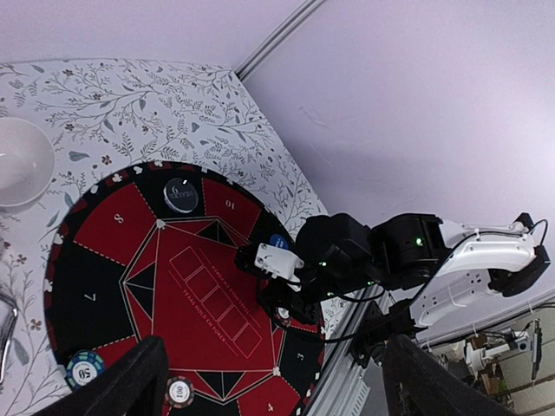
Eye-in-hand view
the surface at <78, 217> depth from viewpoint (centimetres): 32.0
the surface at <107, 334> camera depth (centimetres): 28.1
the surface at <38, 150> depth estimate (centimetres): 26.9
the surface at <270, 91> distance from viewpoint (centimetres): 82.6
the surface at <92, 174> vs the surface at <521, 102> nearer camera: surface at <92, 174>
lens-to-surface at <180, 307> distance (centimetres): 36.8
